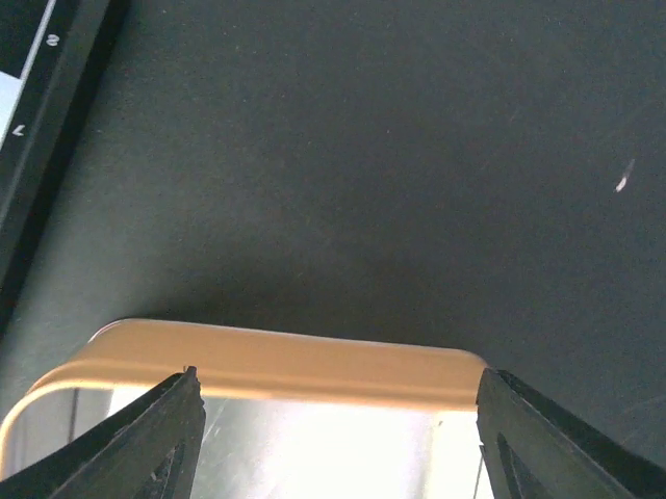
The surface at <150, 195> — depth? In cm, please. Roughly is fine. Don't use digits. Sixteen centimetres
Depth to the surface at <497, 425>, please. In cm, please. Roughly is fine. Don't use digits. Eight centimetres
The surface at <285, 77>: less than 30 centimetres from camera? Yes
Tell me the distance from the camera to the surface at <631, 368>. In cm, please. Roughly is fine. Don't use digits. Twenty-one centimetres
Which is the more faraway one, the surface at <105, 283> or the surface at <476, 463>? The surface at <476, 463>
